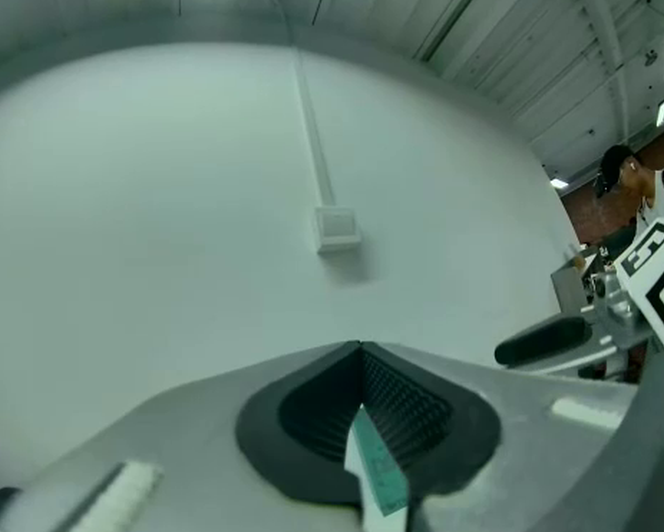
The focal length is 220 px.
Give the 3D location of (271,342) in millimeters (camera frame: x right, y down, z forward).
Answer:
(-106, 135, 378)

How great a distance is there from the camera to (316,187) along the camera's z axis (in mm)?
484

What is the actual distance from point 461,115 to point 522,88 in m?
1.350

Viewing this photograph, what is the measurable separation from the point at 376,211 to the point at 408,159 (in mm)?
265

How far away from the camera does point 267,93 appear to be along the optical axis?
1.701ft

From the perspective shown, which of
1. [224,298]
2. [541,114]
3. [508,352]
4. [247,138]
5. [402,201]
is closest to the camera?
[508,352]

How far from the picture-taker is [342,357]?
0.096 metres

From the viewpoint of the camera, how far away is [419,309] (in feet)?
1.581

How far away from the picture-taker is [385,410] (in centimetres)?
8.9

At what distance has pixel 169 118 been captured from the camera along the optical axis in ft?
1.351

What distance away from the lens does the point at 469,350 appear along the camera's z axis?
495mm

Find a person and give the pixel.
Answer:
(630, 174)

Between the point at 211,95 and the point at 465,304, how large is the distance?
924mm

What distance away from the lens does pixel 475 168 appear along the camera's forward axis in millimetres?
757

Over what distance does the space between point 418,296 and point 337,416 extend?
1.468ft

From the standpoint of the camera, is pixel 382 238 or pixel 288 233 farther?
pixel 382 238

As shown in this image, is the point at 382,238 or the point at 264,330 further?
the point at 382,238

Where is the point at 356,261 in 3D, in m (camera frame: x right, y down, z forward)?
(0.052, -0.009, 0.466)
